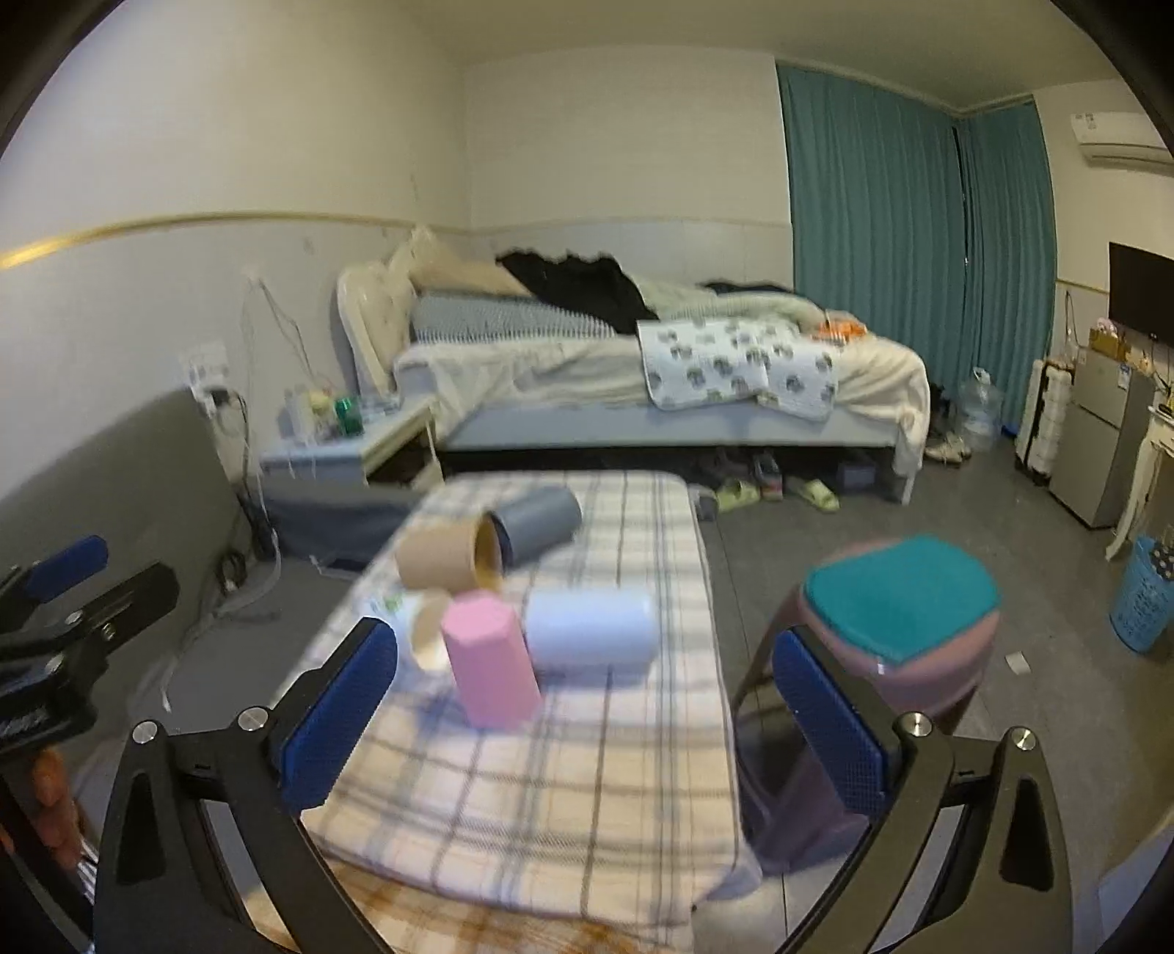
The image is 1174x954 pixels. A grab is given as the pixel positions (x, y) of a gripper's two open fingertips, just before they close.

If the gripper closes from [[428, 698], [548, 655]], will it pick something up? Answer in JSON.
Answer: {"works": false, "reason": "slips"}

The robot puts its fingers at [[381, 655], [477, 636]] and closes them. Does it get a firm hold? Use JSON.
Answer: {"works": false, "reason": "finger_hits_object"}

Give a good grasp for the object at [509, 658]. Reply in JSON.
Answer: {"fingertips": [[437, 665], [539, 638]]}

